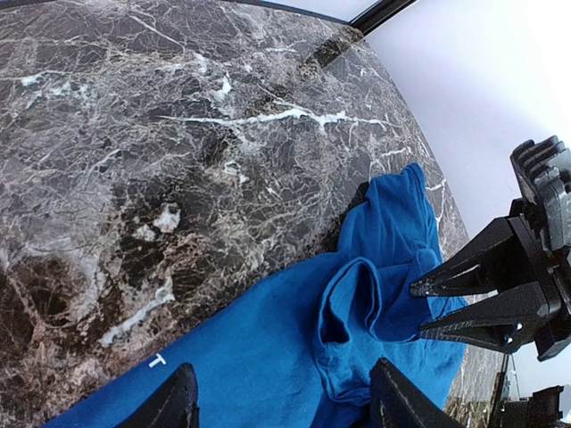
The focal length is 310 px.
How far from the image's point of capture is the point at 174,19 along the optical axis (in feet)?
0.621

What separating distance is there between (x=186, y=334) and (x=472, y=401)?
0.433 metres

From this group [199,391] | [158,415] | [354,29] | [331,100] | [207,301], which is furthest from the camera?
[354,29]

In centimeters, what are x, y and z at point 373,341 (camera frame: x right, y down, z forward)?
(6.5, 8.6, 18.9)

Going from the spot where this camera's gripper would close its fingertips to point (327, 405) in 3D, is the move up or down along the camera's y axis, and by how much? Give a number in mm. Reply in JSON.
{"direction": "down", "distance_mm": 64}

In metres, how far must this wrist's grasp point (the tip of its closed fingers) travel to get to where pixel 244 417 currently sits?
0.064

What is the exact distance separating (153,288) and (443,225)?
390 millimetres

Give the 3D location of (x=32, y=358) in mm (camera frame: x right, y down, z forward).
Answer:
(-99, 58, 86)

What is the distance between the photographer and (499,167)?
0.450 m

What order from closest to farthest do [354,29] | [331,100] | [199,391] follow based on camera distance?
[199,391] → [331,100] → [354,29]

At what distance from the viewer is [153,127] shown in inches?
6.13

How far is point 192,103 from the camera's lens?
0.583 feet

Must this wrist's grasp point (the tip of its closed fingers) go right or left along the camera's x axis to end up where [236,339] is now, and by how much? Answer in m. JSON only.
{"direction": "left", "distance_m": 0.023}

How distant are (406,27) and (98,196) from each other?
0.573 meters

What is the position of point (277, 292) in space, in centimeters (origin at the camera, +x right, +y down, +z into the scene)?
(0.0, 4.3, 16.4)

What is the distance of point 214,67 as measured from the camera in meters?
0.200

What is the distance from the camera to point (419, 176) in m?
0.285

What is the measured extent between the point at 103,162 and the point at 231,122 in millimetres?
90

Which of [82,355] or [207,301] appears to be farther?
[207,301]

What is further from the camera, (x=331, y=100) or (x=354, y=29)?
(x=354, y=29)

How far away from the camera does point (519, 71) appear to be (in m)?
0.364

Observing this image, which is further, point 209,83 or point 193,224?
point 209,83

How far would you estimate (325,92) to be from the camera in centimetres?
28.5

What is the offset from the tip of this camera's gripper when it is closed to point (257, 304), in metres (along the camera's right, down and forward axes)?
(-0.013, -0.007, 0.063)

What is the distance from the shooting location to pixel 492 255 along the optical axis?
16.3cm

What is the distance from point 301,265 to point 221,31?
0.636 ft
